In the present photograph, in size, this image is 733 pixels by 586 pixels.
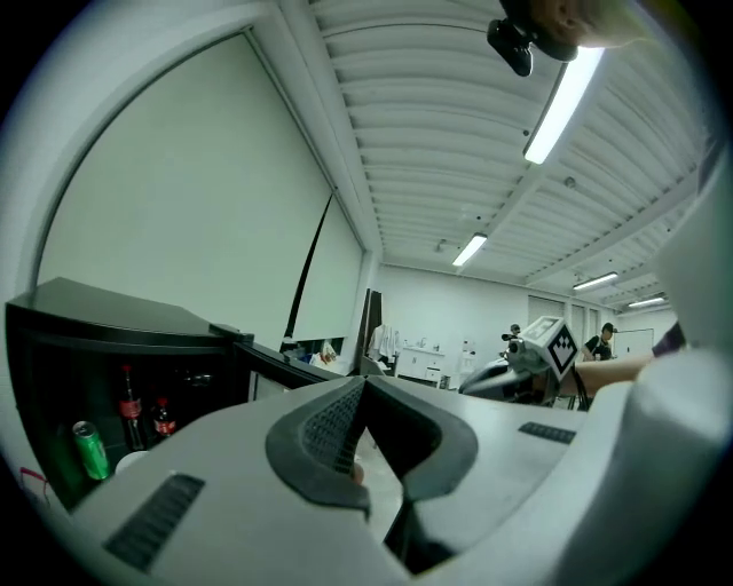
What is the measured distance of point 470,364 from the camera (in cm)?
346.5

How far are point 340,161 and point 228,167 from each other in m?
1.175

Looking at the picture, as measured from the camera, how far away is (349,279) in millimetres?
2989

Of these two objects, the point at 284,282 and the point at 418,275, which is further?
the point at 418,275

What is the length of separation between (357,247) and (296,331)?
6.664 feet

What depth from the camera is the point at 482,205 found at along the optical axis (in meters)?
1.951

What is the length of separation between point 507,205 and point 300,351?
3348 mm

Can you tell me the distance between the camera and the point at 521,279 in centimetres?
352.3

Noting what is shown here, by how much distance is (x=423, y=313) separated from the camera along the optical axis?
3.938 m

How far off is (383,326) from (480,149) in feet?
9.483

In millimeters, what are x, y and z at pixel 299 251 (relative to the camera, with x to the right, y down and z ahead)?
(-621, -399, 1566)

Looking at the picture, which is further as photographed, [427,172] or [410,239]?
[410,239]

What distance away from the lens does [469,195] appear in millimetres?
1866

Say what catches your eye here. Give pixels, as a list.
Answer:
- green can (89, 450)

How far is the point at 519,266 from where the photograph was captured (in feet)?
10.271

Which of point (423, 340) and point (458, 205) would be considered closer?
point (458, 205)

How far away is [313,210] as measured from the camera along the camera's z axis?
5.360 feet

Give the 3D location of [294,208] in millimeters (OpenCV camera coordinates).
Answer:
(-610, -736, 1366)
